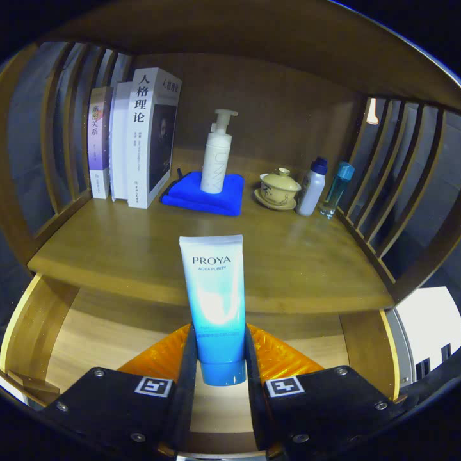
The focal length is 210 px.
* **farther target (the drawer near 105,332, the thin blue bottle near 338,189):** thin blue bottle
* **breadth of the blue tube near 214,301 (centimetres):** 3.3
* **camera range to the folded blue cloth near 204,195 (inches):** 14.0
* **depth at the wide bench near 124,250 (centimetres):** 25.1
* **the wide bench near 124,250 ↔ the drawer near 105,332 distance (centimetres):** 15.3
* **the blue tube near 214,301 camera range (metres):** 0.120
